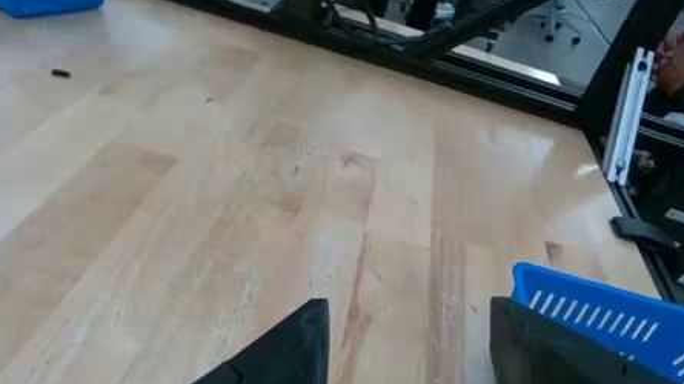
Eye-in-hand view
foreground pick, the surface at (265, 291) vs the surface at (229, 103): surface at (265, 291)
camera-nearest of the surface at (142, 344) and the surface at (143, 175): surface at (142, 344)
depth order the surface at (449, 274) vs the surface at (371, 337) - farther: surface at (449, 274)
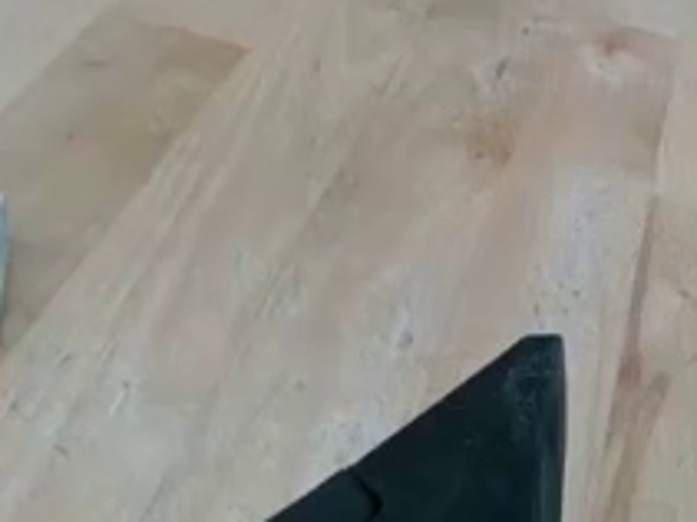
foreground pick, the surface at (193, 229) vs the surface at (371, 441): surface at (371, 441)
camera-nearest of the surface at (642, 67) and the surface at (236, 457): surface at (236, 457)
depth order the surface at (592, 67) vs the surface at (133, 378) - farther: surface at (592, 67)
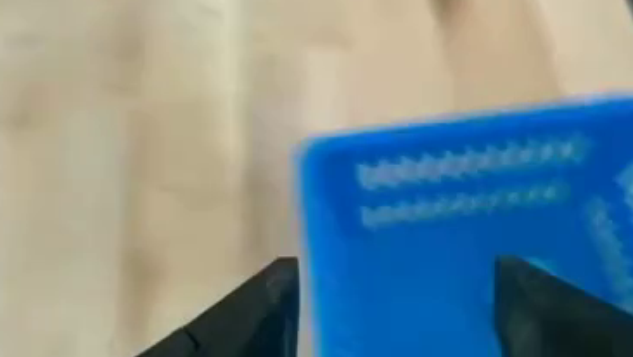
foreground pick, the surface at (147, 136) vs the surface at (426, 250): surface at (426, 250)
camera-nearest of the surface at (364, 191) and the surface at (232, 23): surface at (364, 191)
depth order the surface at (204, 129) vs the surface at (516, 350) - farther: surface at (204, 129)
